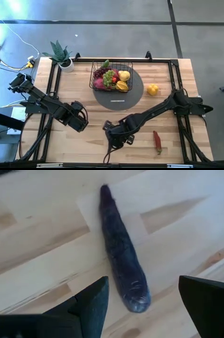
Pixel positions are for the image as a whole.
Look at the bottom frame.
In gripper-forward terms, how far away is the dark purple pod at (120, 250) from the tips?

Approximately 7.4 centimeters

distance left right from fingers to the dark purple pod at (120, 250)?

Left: 2.2 centimeters

